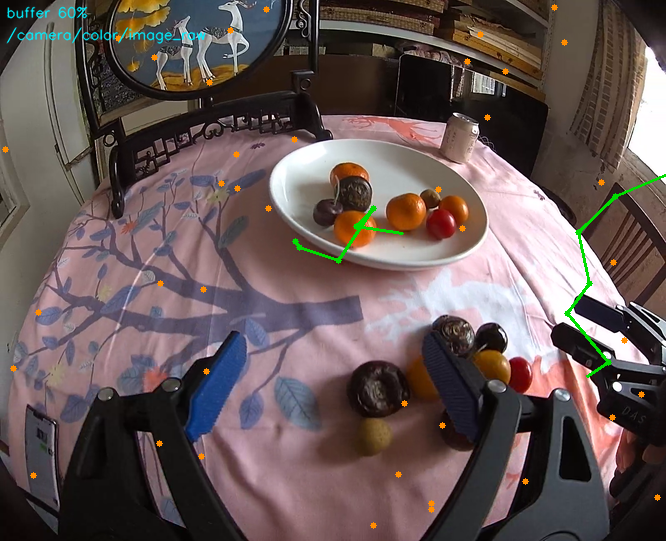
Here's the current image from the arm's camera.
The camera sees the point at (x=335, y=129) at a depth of 49 cm.
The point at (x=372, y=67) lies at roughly 86 cm from the camera.
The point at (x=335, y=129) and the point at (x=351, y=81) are 66 cm apart.
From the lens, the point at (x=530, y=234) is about 29 cm away.
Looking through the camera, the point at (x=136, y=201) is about 30 cm away.
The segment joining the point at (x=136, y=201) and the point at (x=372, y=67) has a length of 105 cm.
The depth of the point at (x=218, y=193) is 30 cm.
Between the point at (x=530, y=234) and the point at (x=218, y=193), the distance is 44 cm.
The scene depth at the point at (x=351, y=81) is 90 cm.
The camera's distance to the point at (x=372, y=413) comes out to 14 cm.
